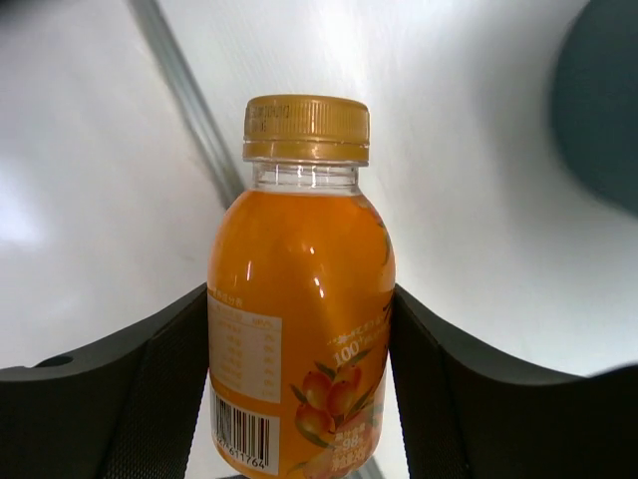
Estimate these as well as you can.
Q: Let me know the depth of the squat orange bottle at column 299, row 309. Answer in mm. Just the number.
A: 104
Q: What is the distance between the squat orange bottle at column 299, row 309 and the spot at pixel column 387, row 126, measured point to point in mm? Just the number.
A: 206
Q: How far away does the spot at pixel column 346, row 58 sit from the point where this was shot in mm? Just the number.
A: 263
Q: Say the depth of the spot at pixel column 133, row 221. Answer in mm. Just the number.
A: 304
Q: Which is nearer to us in this shot, the spot at pixel column 65, row 360 or the spot at pixel column 122, row 171?
A: spot at pixel column 65, row 360
Q: Assess if the spot at pixel column 207, row 122 is at a larger distance from the camera than the spot at pixel column 340, row 364. True or false?
A: true
Q: depth from camera for the spot at pixel column 387, row 126
Answer in mm. Just the number.
A: 275
